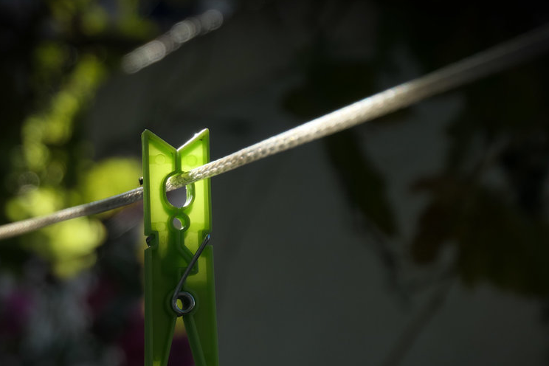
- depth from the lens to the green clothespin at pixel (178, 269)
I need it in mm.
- Estimated at 179 mm.
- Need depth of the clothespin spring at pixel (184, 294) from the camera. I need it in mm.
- It's about 177 mm away.
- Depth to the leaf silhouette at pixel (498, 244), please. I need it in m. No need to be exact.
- 0.36 m from the camera.
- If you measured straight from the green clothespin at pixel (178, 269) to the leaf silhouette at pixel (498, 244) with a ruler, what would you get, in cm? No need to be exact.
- Roughly 22 cm in a straight line.
